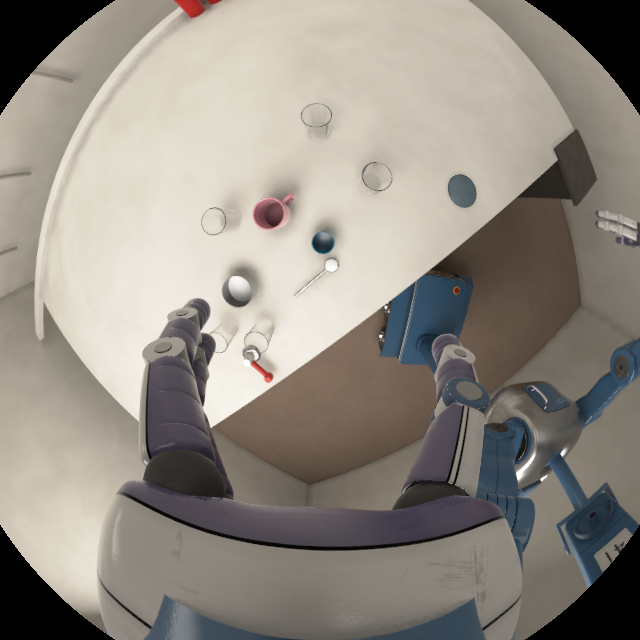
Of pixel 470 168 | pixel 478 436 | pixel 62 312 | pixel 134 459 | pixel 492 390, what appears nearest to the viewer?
pixel 478 436

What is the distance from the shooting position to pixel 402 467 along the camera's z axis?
189.7 centimetres

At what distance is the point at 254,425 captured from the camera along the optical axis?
1.986 m

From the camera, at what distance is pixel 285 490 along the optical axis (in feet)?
7.100

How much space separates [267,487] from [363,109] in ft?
9.853

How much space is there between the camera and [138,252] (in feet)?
2.057

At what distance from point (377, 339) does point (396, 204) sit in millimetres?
1105

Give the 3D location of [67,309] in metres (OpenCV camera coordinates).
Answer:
(-1.473, -0.061, 0.743)

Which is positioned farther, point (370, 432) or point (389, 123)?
point (370, 432)

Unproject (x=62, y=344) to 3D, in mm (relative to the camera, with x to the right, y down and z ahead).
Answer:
(-2260, 215, 1071)

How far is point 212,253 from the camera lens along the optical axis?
2.075ft

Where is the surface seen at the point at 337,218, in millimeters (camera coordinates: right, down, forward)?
(48, -278, 584)

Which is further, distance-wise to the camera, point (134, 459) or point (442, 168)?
point (134, 459)

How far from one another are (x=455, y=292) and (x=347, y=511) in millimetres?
1314

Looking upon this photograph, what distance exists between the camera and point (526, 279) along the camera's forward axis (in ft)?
4.227

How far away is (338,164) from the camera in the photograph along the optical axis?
52.0 cm

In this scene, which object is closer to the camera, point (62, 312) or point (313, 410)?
point (62, 312)

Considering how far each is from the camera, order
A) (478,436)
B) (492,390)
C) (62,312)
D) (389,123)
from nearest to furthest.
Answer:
(478,436)
(389,123)
(62,312)
(492,390)

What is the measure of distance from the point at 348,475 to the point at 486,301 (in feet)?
7.678

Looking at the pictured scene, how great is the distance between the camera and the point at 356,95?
420 mm

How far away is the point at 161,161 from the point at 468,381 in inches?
35.57

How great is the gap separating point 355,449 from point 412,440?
1.994 ft

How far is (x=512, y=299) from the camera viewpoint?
1366 millimetres
